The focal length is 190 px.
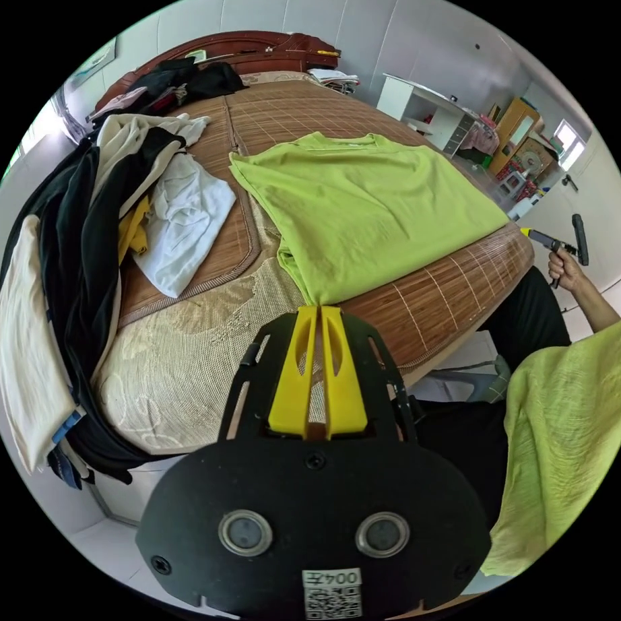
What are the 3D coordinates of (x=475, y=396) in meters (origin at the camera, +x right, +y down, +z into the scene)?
(0.372, 0.192, 0.302)

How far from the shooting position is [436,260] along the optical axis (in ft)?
0.730

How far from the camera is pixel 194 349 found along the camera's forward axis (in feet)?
0.502

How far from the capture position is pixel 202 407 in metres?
0.140

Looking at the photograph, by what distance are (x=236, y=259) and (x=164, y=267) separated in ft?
0.300

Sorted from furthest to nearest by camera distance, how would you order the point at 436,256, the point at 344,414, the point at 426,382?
1. the point at 426,382
2. the point at 436,256
3. the point at 344,414

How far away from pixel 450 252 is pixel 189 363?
0.351 meters

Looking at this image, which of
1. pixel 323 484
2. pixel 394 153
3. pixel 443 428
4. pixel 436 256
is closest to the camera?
pixel 323 484

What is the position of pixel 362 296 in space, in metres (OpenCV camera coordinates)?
(0.053, -0.015, 0.190)

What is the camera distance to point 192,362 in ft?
0.482

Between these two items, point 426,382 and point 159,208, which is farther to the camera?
point 426,382

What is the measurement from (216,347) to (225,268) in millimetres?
100

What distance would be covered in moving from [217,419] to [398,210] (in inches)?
13.47

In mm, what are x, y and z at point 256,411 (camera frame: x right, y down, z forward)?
(-20, 37, 63)

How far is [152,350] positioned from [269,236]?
0.629 feet

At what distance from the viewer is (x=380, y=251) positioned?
0.200m

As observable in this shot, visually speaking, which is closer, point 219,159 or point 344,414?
point 344,414

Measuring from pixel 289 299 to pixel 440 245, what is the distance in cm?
22.3

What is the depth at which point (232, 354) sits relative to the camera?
15.2cm

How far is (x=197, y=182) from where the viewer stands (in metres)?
0.242

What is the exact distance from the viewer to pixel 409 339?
0.590ft

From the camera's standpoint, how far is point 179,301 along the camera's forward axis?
0.188m

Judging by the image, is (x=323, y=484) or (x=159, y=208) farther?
(x=159, y=208)
